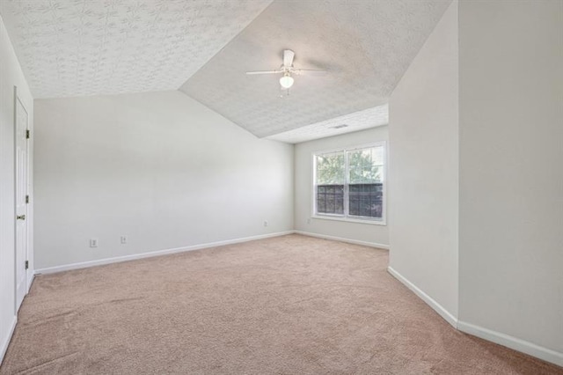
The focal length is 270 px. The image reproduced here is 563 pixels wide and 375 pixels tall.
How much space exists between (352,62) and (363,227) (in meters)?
3.41

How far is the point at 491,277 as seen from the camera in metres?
2.07

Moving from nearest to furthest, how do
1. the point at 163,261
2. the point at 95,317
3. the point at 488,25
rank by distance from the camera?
the point at 488,25 → the point at 95,317 → the point at 163,261

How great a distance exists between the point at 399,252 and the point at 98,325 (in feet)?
10.9

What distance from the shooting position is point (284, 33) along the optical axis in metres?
3.19

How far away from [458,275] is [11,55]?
13.9ft

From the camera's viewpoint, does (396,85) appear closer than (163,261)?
Yes

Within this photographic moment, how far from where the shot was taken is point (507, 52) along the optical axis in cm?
201

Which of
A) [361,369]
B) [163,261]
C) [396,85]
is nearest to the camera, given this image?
[361,369]

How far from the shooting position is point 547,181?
6.08 ft

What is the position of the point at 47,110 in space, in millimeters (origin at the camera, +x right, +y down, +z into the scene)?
(-3348, -1099, 3887)

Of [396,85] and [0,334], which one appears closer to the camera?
[0,334]

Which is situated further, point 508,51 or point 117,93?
point 117,93

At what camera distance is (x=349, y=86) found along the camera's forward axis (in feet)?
12.6

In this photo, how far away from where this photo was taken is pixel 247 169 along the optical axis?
6.27 m

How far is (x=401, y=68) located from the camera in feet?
10.6

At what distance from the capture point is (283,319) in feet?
8.02

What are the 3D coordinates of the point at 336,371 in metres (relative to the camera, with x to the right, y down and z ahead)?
(0.35, 1.18, 1.75)

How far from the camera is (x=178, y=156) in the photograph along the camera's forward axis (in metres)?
5.18

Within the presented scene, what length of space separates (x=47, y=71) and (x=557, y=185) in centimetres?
478

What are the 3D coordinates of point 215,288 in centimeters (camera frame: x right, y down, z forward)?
(-80, 121, 326)

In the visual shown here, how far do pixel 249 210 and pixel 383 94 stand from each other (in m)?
3.76

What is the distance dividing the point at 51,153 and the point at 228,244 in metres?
3.35
